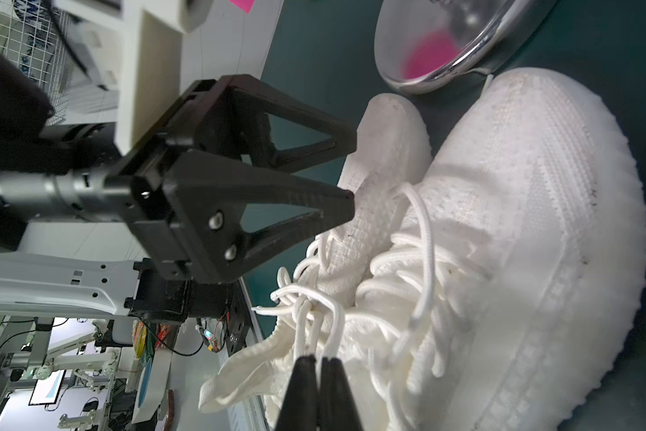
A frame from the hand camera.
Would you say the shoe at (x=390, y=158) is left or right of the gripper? right
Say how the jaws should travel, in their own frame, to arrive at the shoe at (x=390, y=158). right: 5.3 cm, up: 2.6 cm, forward: 13.2 cm
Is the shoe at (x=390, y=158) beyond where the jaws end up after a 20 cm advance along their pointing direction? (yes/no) no
